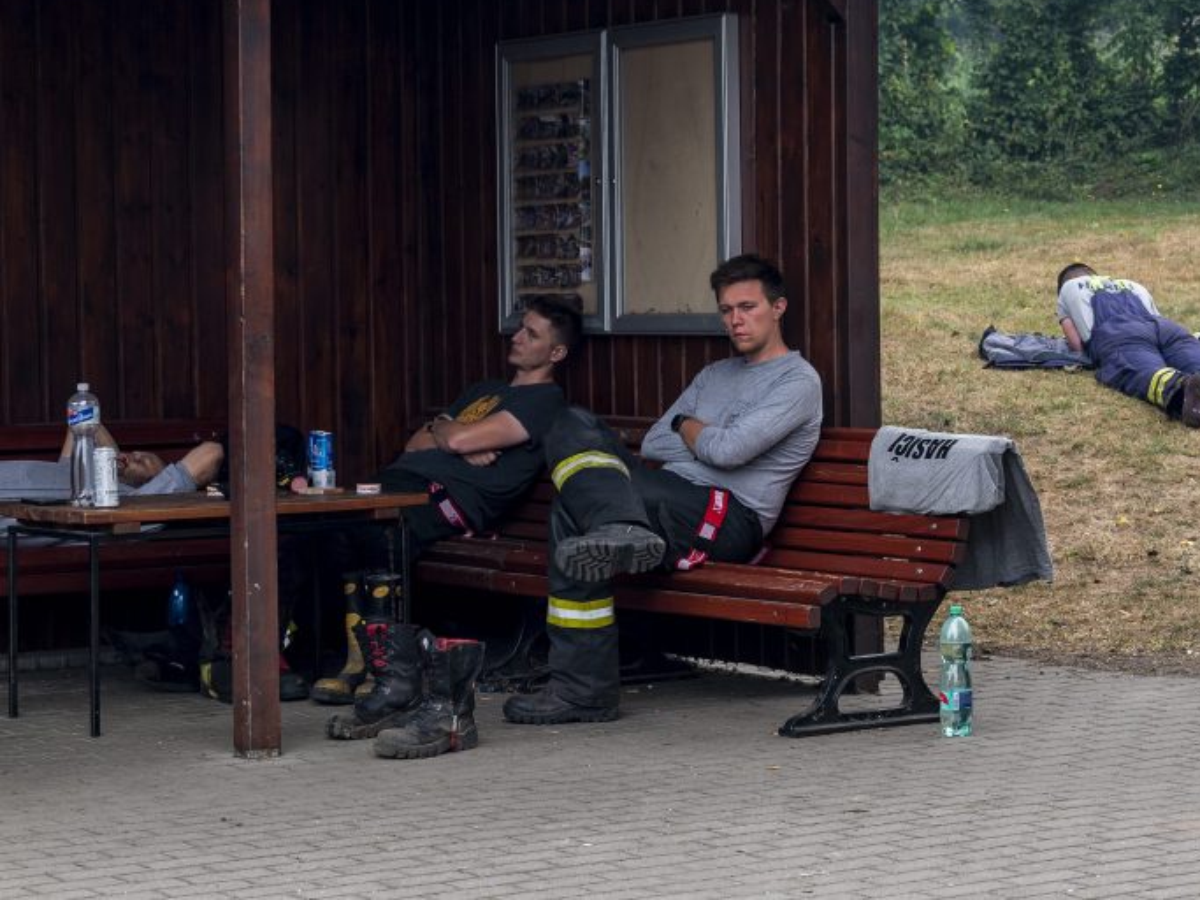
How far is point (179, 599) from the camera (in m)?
17.576
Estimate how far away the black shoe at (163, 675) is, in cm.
1762.0
